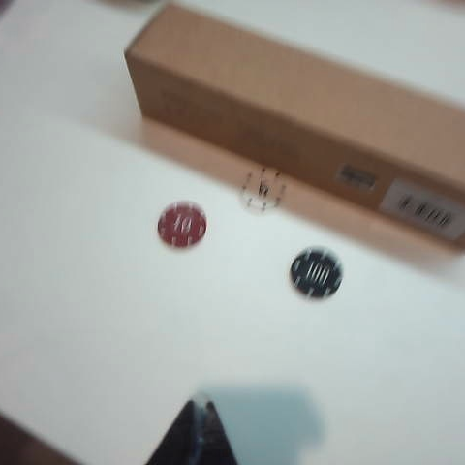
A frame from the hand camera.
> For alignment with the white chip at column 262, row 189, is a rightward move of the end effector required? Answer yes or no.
yes
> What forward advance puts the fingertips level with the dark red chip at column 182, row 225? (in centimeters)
I'd say 23.5 centimeters.
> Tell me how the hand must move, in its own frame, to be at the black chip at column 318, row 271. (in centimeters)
Go 6.3 centimeters right, 11.7 centimeters down and 20.5 centimeters forward.
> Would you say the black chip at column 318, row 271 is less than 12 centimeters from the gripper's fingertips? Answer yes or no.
no
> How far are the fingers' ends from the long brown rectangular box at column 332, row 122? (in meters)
My estimate: 0.244 meters.
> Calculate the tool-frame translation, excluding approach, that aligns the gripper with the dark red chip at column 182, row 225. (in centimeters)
You'd move 4.2 centimeters left and 9.5 centimeters down.
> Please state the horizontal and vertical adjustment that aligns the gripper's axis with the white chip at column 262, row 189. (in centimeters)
Aligning the claw with the white chip at column 262, row 189 in the gripper frame takes 2.1 centimeters right and 7.7 centimeters down.
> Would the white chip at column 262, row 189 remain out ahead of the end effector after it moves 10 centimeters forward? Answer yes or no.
yes
